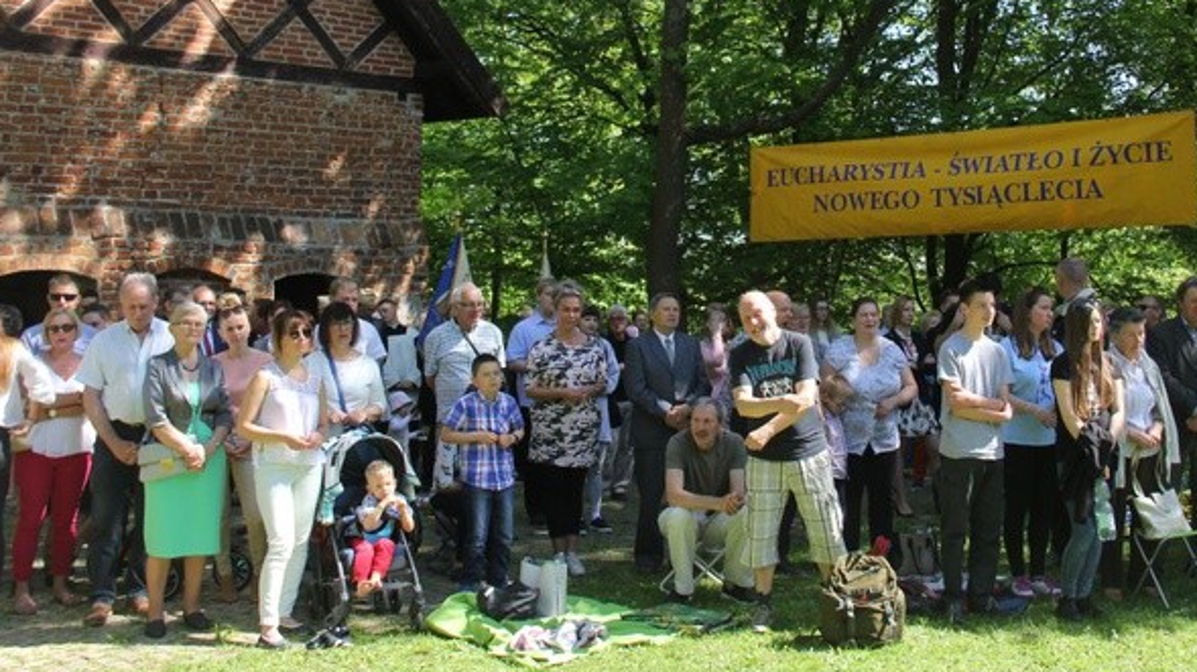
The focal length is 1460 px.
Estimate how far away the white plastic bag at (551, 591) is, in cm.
779.7
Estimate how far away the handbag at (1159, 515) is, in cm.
818.8
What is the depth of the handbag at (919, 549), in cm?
899.2
